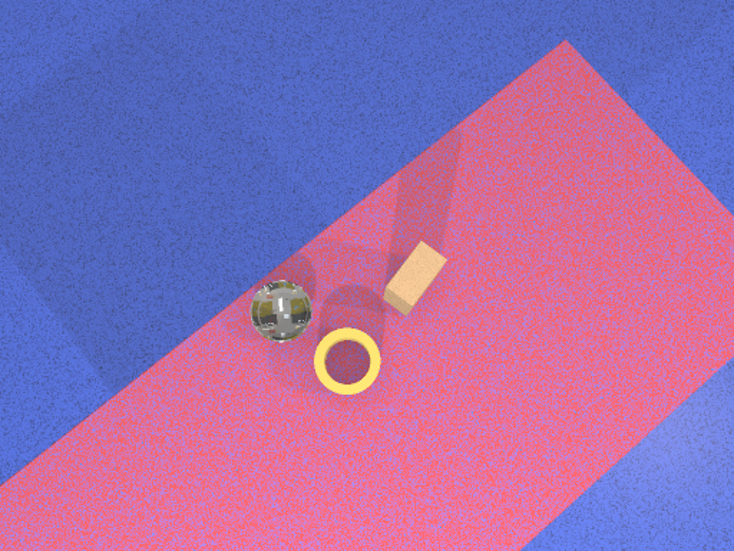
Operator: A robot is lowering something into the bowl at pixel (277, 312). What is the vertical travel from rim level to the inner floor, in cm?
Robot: 3
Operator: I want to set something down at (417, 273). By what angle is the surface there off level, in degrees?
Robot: 0
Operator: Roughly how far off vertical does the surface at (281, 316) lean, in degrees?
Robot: 90
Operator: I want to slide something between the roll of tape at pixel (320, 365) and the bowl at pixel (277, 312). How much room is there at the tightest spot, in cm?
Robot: 3
